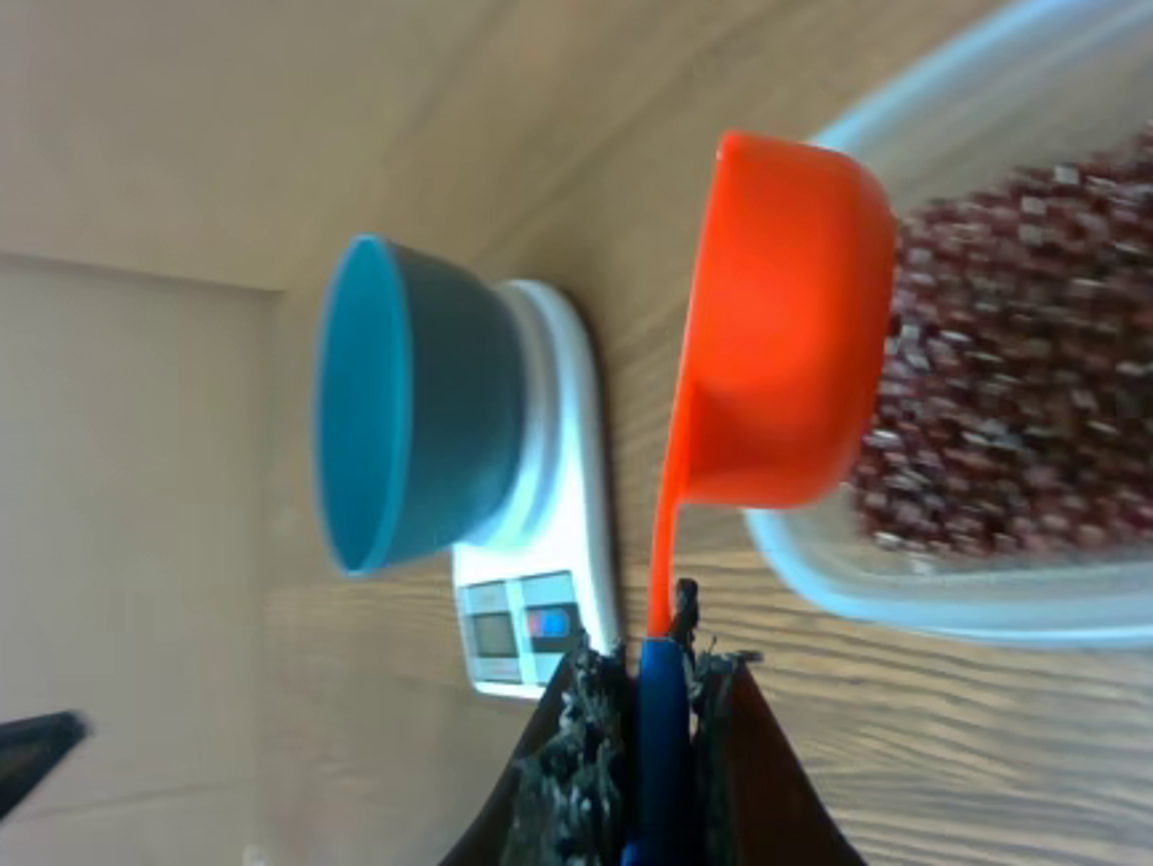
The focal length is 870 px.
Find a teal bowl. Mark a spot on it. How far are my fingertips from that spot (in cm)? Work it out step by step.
Where the fingertips would meet: pixel (680, 700), depth ≈ 9.5 cm
Teal bowl: pixel (419, 371), depth ≈ 36.2 cm
Forward = object depth − fingertip depth = 36.2 − 9.5 = 26.7 cm
Right of the fingertips ≈ -11.0 cm
Down from the fingertips ≈ -3.9 cm
Total distance = √(forward² + right² + down²) = √(26.7² + (-11.0)² + (-3.9)²) = 29.1 cm
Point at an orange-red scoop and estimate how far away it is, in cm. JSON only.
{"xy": [781, 361], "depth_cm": 13.4}
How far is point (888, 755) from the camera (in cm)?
27.7
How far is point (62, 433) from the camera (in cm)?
101.0
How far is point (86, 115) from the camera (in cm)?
69.1
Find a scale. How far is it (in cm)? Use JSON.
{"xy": [533, 560], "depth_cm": 43.7}
